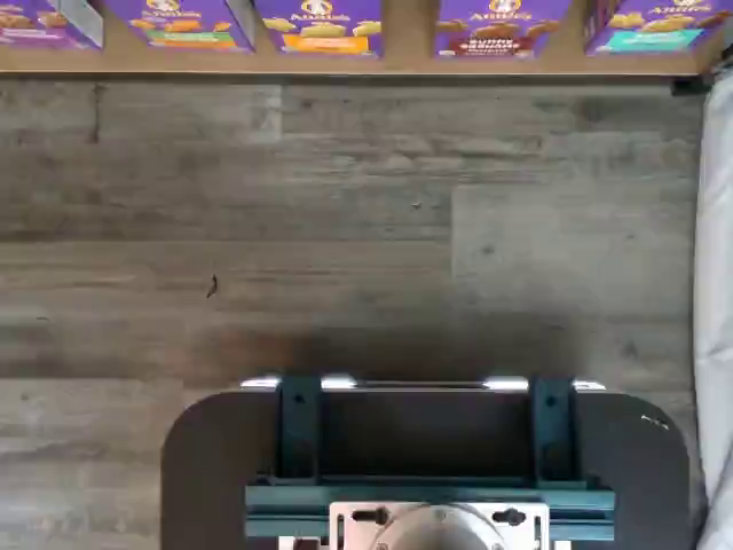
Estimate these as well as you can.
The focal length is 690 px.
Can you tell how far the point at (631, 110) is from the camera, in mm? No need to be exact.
About 1124mm from the camera.
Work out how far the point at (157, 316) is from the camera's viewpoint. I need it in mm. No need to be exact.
About 1168mm from the camera.
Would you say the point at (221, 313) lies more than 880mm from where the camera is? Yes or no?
Yes.
